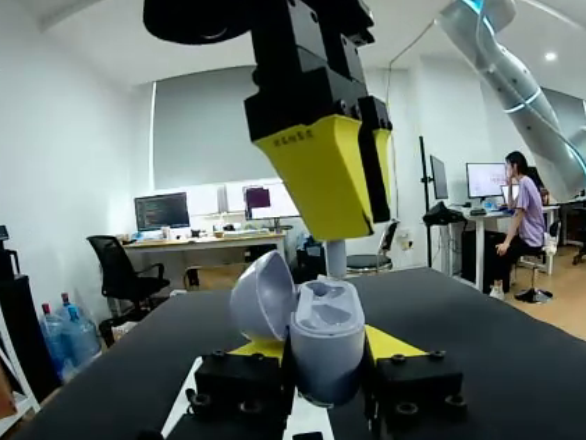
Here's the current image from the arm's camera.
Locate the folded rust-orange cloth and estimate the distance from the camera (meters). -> I don't see any folded rust-orange cloth in this image.
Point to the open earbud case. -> (323,339)
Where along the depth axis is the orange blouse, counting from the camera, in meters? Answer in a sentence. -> I don't see an orange blouse.
